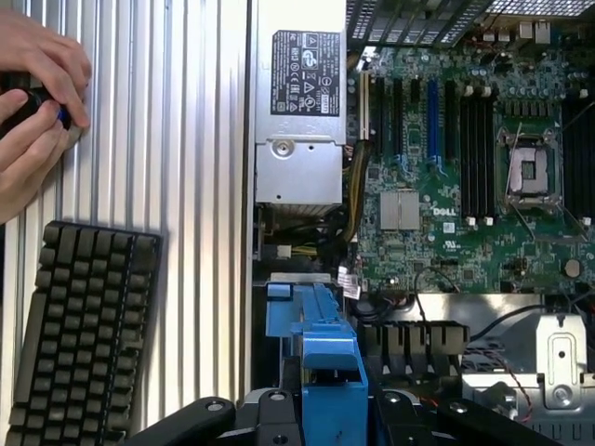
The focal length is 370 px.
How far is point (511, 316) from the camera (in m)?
0.372
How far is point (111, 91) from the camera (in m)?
0.425
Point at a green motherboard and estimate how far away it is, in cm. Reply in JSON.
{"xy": [469, 194], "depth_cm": 41.1}
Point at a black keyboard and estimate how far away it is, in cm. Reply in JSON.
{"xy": [96, 279], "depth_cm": 37.9}
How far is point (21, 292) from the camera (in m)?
0.411
